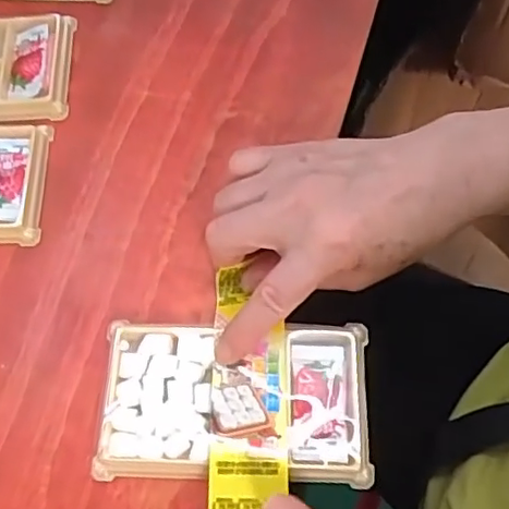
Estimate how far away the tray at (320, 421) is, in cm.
32.2
